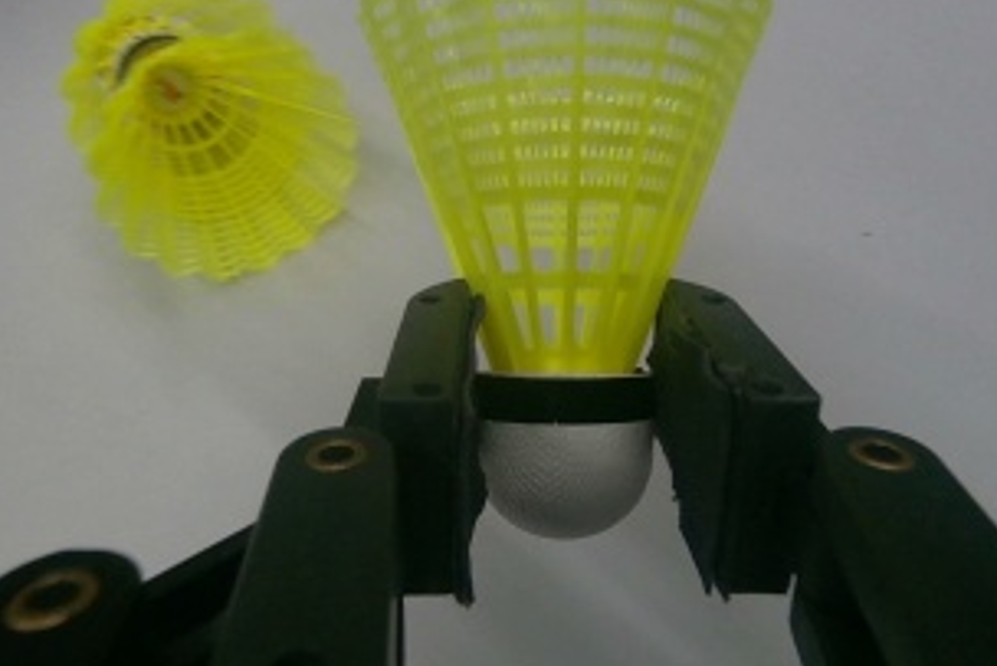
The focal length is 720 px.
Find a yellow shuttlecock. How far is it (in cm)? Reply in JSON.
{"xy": [211, 129], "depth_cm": 20.7}
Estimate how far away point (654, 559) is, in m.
0.145
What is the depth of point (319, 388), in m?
0.172
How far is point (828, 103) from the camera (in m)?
0.211
